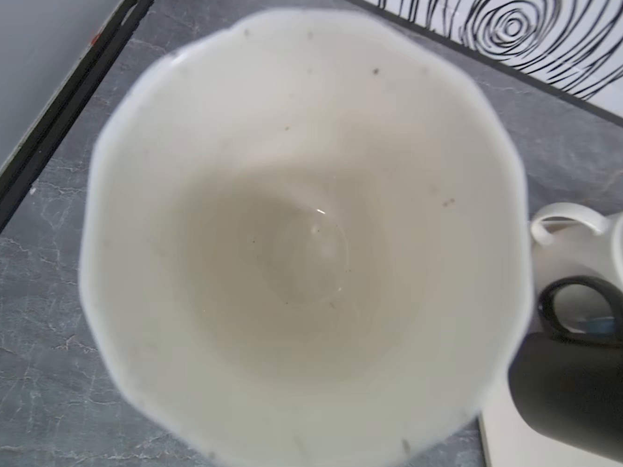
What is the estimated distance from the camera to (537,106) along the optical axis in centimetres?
38.0

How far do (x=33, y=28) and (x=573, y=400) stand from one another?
52.6 centimetres

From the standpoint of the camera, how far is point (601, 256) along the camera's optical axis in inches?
9.87

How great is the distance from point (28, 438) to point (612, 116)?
70.3 centimetres

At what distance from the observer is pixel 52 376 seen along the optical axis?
0.735 ft

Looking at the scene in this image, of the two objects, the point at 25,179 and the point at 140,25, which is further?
the point at 140,25

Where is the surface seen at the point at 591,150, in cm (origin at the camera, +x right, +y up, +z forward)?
(33.1, 9.2, 37.8)

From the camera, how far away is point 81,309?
238 millimetres

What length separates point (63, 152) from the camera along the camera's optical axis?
26.5cm

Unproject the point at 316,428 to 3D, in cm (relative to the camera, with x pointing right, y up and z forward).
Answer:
(0.1, -4.0, 6.9)

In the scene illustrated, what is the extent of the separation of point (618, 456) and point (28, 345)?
413 millimetres

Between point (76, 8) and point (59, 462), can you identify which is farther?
point (76, 8)

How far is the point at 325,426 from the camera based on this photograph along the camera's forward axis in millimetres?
70

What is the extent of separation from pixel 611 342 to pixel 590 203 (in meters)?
0.197

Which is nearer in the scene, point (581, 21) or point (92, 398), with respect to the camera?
point (92, 398)

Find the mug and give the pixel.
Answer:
[304, 254]

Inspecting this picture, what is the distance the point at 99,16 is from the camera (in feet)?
1.115

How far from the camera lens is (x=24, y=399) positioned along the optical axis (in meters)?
0.218
